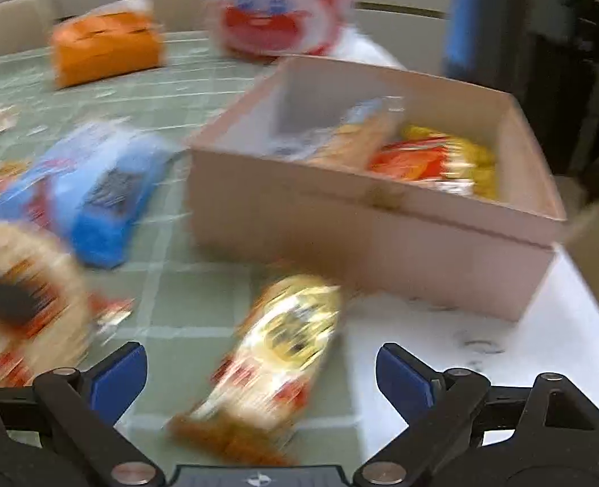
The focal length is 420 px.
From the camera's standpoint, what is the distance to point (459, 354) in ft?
0.649

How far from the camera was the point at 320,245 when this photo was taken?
22.2cm

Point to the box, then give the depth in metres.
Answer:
(368, 227), 0.208 metres

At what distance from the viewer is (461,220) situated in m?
0.191

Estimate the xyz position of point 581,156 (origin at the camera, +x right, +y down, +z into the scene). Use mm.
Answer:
(1586, -481, 1961)

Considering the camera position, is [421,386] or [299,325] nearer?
[421,386]

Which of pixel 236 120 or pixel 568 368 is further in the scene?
pixel 236 120

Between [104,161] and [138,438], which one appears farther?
[104,161]

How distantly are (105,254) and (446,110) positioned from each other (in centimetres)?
28.2

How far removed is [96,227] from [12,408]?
17.7cm

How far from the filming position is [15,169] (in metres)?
0.255

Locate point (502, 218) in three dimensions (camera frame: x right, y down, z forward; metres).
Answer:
(0.096, -0.012, 0.184)

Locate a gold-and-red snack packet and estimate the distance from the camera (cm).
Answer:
(283,352), 15.7 cm

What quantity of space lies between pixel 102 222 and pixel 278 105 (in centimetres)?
18.0

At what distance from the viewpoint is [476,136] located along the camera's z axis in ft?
1.098

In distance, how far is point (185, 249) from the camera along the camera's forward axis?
24.6 centimetres

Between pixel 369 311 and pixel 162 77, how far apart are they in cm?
43.4

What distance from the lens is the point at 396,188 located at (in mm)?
193

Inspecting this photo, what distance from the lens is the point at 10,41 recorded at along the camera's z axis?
3.384ft
